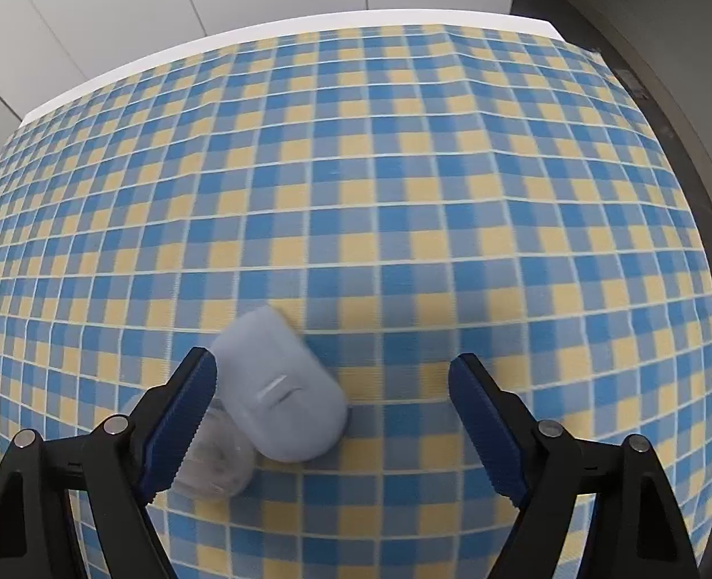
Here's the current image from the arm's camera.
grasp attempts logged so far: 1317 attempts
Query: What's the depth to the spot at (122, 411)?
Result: 11.5 cm
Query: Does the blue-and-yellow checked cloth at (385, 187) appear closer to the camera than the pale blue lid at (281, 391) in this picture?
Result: no
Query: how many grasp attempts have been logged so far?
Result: 1317 attempts have been logged so far.
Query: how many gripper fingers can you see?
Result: there are two gripper fingers in view.
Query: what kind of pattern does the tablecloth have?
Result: it has a checked pattern in blue and yellow with thin pale lines.
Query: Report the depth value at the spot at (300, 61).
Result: 16.9 cm
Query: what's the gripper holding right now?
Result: it isn't holding anything, its jaws are open.
